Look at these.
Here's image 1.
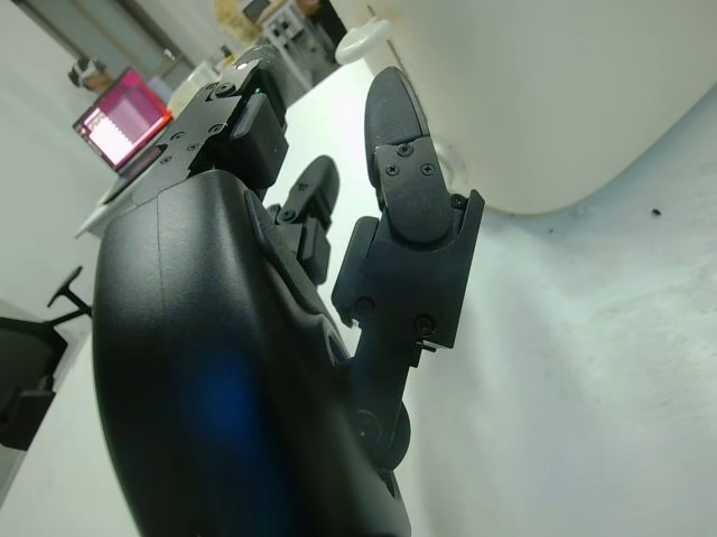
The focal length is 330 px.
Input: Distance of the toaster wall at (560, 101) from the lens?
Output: Roughly 0.125 m.
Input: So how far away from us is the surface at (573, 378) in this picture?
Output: I'd say 0.123 m.
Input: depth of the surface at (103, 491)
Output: 0.252 m or so.
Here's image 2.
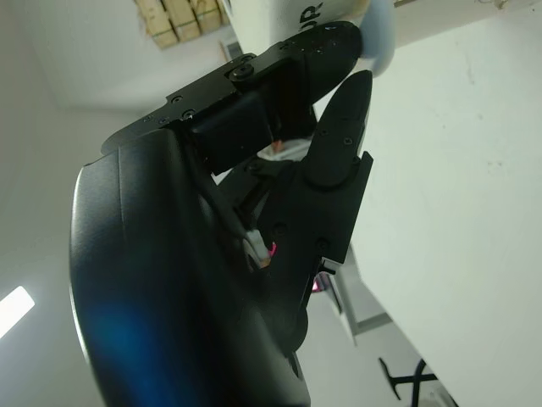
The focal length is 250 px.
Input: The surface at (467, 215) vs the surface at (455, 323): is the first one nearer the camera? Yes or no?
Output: Yes.
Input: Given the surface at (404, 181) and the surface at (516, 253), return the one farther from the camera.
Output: It's the surface at (404, 181).
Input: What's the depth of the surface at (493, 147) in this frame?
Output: The depth is 0.176 m.
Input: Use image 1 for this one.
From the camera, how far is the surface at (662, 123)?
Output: Estimated at 0.140 m.
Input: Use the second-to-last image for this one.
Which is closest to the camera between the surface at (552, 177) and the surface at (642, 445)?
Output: That's the surface at (642, 445).
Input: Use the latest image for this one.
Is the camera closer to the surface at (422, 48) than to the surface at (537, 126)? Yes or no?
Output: No.
